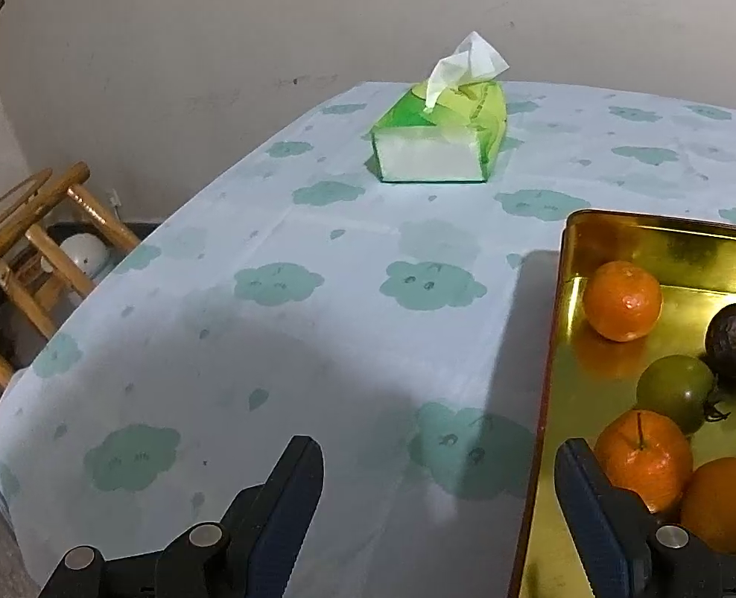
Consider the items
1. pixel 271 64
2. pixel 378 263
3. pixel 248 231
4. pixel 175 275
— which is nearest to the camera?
pixel 378 263

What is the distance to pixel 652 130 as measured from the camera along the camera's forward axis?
40.2 cm

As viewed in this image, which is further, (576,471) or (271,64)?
(271,64)

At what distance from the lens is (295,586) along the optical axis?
0.15 m

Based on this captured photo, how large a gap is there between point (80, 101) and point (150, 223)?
59.7cm

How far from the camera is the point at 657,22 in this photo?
1.853 ft

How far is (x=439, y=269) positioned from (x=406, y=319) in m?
0.05

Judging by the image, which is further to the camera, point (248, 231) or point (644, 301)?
point (248, 231)

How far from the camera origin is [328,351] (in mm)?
251

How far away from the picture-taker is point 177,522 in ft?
0.61

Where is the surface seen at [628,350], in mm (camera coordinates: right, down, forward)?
(129, 25, 201)

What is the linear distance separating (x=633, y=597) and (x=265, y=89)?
46.42 inches

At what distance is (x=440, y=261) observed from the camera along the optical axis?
0.29m

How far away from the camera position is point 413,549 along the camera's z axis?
0.16 m

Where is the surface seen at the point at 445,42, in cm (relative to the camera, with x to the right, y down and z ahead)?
(13.3, -50.1, 78.3)

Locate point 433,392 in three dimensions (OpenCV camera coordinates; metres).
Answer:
(0.031, 0.044, 0.214)

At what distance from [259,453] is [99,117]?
172.5 cm

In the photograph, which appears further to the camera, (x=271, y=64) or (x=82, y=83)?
(x=82, y=83)

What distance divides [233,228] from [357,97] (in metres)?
0.35

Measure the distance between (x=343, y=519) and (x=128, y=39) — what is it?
1.51 meters

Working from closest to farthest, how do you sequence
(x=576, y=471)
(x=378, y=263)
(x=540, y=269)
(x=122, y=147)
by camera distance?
(x=576, y=471)
(x=540, y=269)
(x=378, y=263)
(x=122, y=147)

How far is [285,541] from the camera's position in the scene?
3.35 inches

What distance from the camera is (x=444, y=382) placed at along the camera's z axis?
0.22m
